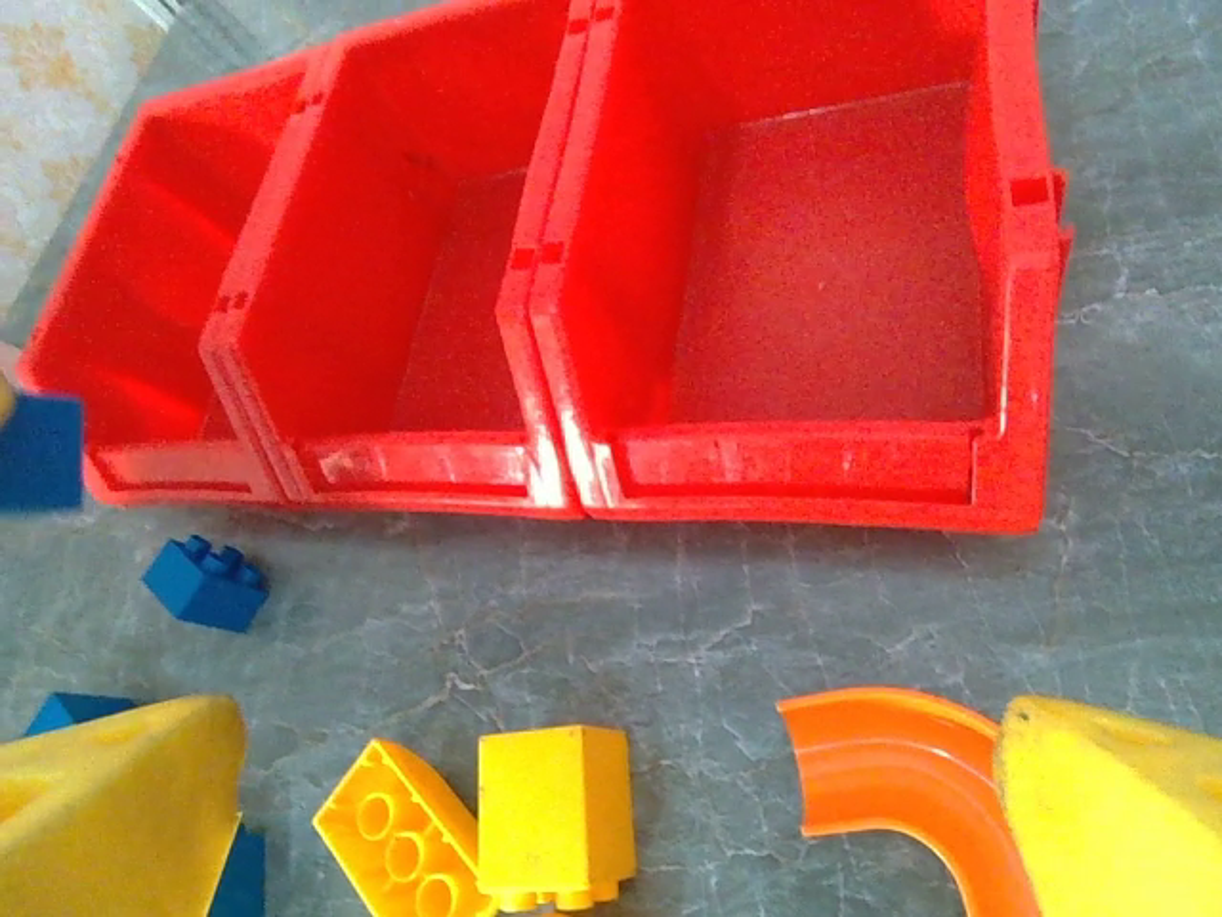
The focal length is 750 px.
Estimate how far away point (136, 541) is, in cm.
35.1
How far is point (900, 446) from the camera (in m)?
0.179
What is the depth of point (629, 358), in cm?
22.8
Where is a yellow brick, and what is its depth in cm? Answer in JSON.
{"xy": [558, 845], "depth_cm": 18.7}
